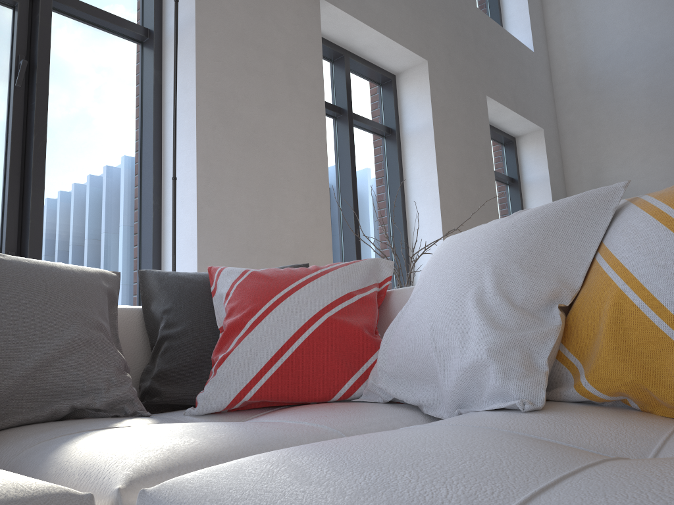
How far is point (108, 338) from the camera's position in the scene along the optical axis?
1.36m

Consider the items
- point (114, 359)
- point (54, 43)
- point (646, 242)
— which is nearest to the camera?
point (646, 242)

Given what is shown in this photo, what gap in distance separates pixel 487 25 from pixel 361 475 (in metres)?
6.18

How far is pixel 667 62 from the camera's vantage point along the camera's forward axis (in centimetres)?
621

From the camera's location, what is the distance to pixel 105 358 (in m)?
1.31

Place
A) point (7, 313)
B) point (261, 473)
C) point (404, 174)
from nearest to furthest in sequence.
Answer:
point (261, 473) < point (7, 313) < point (404, 174)

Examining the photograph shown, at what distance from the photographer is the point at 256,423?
102cm

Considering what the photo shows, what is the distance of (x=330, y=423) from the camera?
3.38ft

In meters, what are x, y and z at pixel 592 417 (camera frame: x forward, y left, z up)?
(0.83, -0.36, -0.23)

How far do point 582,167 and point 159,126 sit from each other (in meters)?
5.14

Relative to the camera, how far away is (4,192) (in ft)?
9.06

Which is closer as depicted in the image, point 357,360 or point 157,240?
point 357,360

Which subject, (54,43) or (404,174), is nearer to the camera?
(54,43)

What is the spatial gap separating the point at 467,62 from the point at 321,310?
4.71 meters

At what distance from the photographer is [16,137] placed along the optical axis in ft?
9.18

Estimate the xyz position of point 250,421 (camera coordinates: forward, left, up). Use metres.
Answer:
(1.13, 0.17, -0.33)

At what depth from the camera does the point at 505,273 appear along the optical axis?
1.05 m

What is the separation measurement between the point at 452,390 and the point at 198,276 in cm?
92

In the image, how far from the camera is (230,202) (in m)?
3.15

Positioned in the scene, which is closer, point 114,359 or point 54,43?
point 114,359

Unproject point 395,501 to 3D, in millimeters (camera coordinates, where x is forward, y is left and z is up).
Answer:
(473, -47, -202)

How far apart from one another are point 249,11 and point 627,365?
323 cm

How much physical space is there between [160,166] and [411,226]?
7.58 feet
